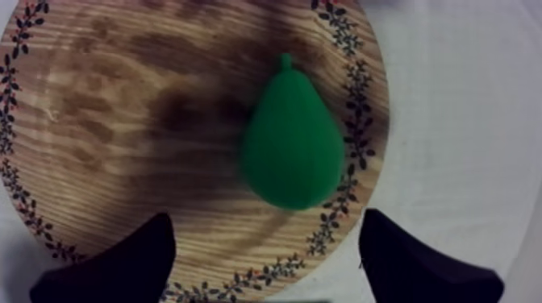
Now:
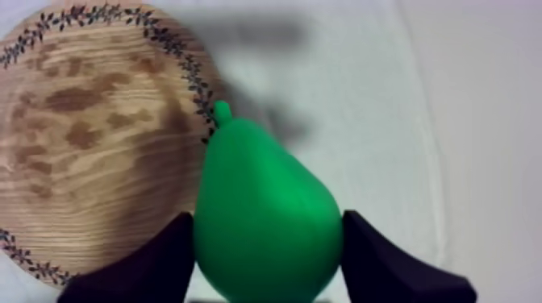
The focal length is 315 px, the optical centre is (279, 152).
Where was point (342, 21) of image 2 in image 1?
[516, 87]
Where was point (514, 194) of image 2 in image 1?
out of view
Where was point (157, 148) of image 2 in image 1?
hidden
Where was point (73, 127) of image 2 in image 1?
[163, 94]
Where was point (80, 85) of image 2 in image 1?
[191, 36]
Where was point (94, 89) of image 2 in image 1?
[211, 51]
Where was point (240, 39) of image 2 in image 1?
[422, 64]
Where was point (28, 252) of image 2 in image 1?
[50, 226]
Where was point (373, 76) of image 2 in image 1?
[515, 156]
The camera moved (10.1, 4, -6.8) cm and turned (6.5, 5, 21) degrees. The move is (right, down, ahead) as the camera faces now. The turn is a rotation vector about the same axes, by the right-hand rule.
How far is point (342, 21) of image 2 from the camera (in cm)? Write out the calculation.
Match in image 1: (516, 87)
Lens distortion: too large to triangulate
Depth: about 32.6 cm
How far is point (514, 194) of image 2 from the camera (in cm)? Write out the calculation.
Match in image 1: out of view, so can't triangulate
Depth: about 30.5 cm
